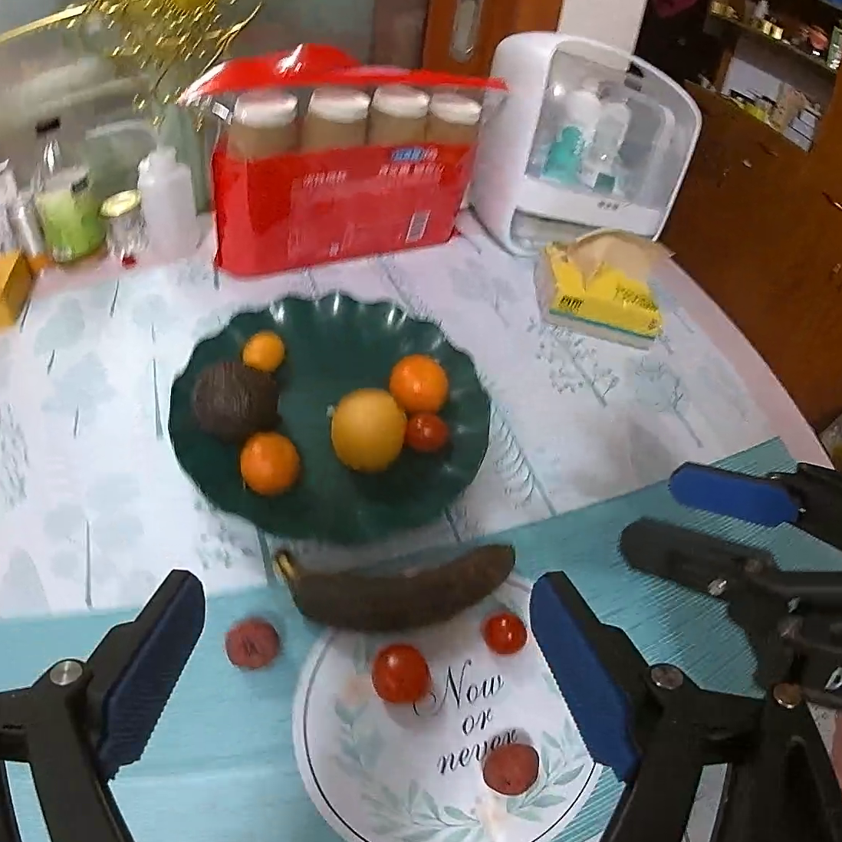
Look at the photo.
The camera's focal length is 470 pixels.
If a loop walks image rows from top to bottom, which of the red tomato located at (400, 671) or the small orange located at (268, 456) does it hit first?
the small orange
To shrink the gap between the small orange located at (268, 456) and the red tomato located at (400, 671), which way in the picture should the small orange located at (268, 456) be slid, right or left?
right
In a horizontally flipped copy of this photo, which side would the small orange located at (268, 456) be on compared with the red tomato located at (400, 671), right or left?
right
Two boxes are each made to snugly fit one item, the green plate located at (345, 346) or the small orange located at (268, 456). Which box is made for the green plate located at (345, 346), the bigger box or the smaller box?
the bigger box
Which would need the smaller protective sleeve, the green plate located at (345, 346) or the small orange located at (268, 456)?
the small orange
